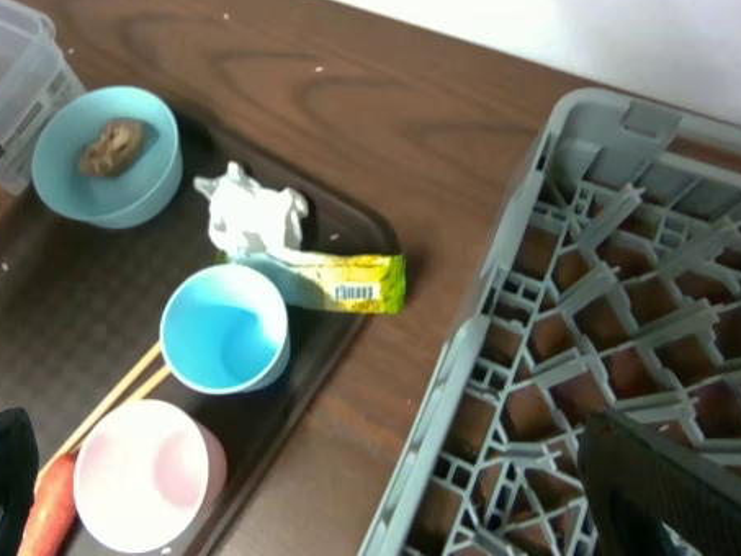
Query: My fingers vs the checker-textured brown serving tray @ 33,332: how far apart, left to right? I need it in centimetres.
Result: For the checker-textured brown serving tray @ 33,332: 22.2 cm left.
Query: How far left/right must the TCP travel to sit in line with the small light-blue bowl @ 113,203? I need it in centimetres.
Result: Looks like 17.0 cm left.
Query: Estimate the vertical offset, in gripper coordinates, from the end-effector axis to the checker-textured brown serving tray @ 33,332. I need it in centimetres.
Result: In the gripper's frame, the vertical correction needed to align with the checker-textured brown serving tray @ 33,332 is 15.6 cm down.
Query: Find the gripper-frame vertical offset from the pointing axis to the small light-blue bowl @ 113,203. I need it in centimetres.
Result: The TCP, moving up or down in gripper coordinates to center on the small light-blue bowl @ 113,203, needs to go 7.3 cm down.
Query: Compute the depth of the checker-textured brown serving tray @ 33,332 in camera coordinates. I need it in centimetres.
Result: About 41.8 cm.
